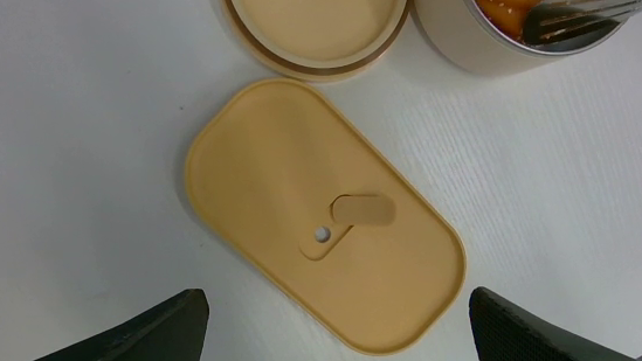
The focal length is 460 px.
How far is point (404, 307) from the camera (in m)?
0.301
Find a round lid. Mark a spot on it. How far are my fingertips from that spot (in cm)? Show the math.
Where the fingertips would meet: pixel (334, 300), depth ≈ 14.9 cm
Round lid: pixel (318, 19), depth ≈ 26.4 cm
Forward = object depth - fingertip depth = 26.4 - 14.9 = 11.5 cm
Right of the fingertips ≈ -0.8 cm
Down from the fingertips ≈ -14.8 cm
Straight-line distance = √(forward² + right² + down²) = √(11.5² + (-0.8)² + (-14.8)²) = 18.8 cm
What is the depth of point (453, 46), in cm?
27.1
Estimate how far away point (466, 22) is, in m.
0.244
